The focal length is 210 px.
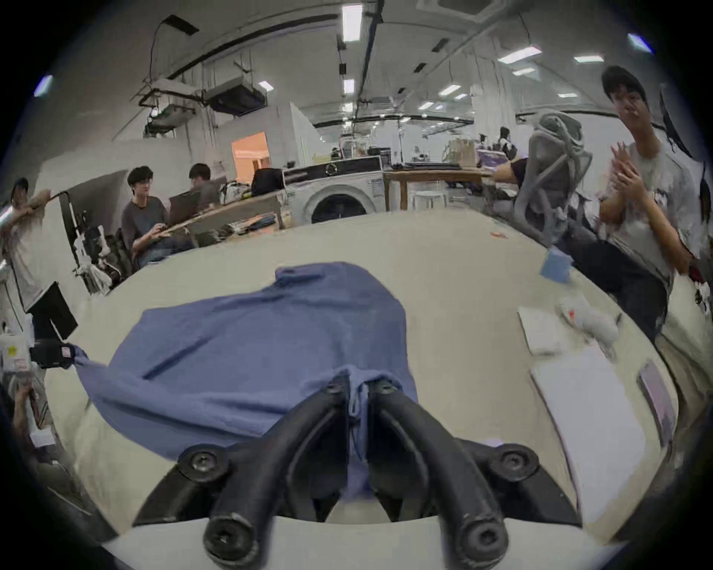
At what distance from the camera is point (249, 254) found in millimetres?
711

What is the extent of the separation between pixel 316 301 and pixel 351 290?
0.065 m

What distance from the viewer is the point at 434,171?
1.090 m

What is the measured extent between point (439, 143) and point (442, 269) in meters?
8.202

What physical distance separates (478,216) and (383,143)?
7500 mm

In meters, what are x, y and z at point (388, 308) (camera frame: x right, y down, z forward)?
(0.050, 0.036, 0.328)

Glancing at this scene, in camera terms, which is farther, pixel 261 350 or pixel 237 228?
pixel 237 228

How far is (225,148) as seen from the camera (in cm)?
445.7

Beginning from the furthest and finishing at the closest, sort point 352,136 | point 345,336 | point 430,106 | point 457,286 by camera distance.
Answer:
point 430,106 → point 352,136 → point 457,286 → point 345,336

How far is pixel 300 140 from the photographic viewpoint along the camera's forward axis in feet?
16.892

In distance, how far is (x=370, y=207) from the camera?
4.042ft

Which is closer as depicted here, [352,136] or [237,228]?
[352,136]

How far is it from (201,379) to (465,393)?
344mm

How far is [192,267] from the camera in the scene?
28.35 inches

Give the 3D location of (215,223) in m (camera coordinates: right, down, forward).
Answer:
(-0.939, -0.410, 1.167)

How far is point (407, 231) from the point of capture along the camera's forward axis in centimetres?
68.1

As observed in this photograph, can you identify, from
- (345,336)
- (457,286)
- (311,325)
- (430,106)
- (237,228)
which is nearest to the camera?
(345,336)

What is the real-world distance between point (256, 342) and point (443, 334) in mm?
278

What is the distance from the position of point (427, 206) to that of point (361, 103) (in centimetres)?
691.8

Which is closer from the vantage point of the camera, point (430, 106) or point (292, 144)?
point (292, 144)

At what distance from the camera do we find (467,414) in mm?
173

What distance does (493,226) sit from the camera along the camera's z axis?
2.186ft

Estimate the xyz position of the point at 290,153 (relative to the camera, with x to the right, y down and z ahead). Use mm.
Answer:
(-1834, -3679, 4947)
